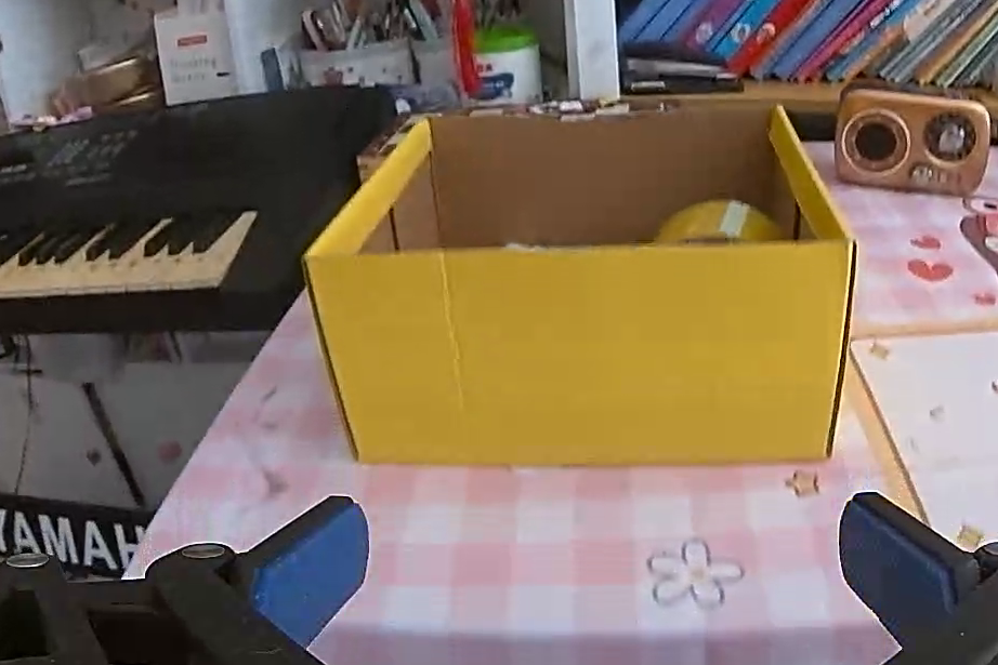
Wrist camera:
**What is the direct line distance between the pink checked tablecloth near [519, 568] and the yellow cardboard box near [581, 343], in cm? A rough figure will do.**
~10 cm

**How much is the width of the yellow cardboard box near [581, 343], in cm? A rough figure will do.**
~24 cm

